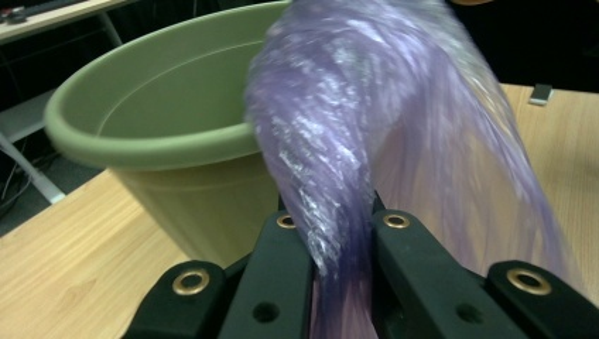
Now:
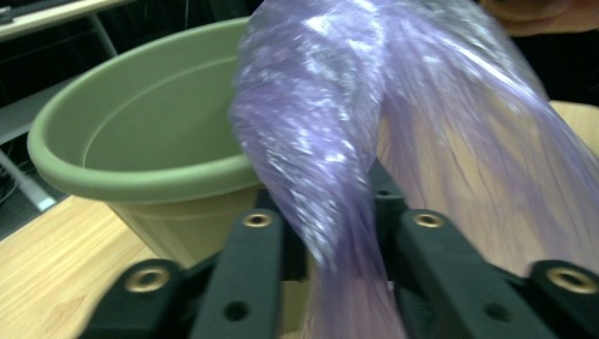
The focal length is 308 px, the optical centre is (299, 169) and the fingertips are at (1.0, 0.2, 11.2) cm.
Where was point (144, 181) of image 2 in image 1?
[157, 147]
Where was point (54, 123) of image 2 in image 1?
[71, 99]
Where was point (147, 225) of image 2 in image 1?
[159, 198]
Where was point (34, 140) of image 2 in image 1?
[51, 114]
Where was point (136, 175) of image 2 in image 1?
[149, 142]
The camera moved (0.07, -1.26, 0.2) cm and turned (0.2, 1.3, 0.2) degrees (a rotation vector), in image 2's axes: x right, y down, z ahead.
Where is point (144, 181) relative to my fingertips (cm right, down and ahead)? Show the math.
In image 1: (157, 147)
Lens distortion: small
With the camera's turn undone = (157, 147) rotated by (-0.2, -1.3, -0.2) degrees = (148, 148)
Shift in y = 148 - 181 = -33 px
Pixels from centre = 148 - 169 = -21 px
Depth = (focal length * move down - pixels from centre * move ahead) / shift = (308 * (-1.26) - (-21) * 0.2) / (-33) = (-388.08 - (-4.2)) / (-33) = -383.88 / (-33) = 11.6 cm
Right of the camera = (x - centre x) * depth / focal length = (144 - 299) * 11.6 / 308 = -5.8 cm
Down from the camera = (y - centre y) * depth / focal length = (181 - 169) * 11.6 / 308 = 0.5 cm
Offset = (right, down, depth) - fingertips = (-5.8, 0.5, 11.6) - (1.0, 0.2, 11.2) = (-6.8, 0.3, 0.4) cm
Would closing now pinch that exact spot? no
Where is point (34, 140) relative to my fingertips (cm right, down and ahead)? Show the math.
In image 1: (51, 114)
Lens distortion: small
With the camera's turn undone = (51, 114) rotated by (-0.2, -1.3, -0.2) degrees = (39, 115)
Shift in y = 115 - 140 = -25 px
Pixels from centre = 115 - 169 = -54 px
Depth = (focal length * move down - pixels from centre * move ahead) / shift = (308 * (-1.26) - (-54) * 0.2) / (-25) = (-388.08 - (-10.8)) / (-25) = -377.28 / (-25) = 15.1 cm
Right of the camera: about -13.2 cm
Down from the camera: about -1.5 cm
Offset = (right, down, depth) - fingertips = (-13.2, -1.5, 15.1) - (1.0, 0.2, 11.2) = (-14.2, -1.7, 3.9) cm
Would closing now pinch that exact spot? no
